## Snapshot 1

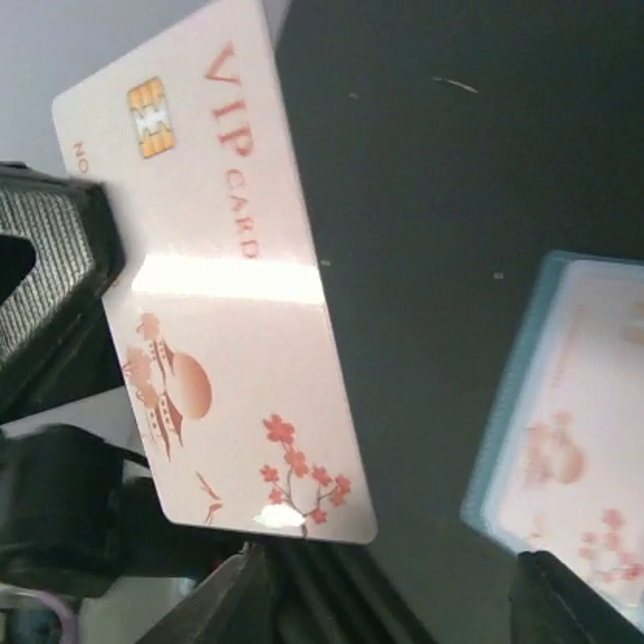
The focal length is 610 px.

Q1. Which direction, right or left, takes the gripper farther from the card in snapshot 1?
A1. right

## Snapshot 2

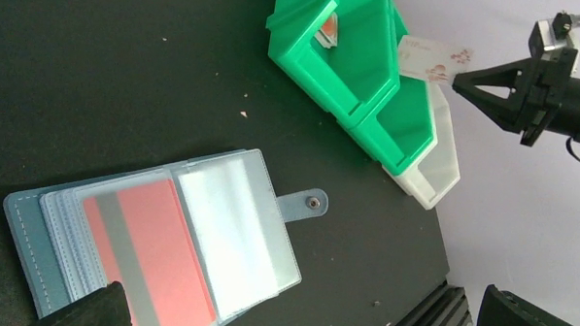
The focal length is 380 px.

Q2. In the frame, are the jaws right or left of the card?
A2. left

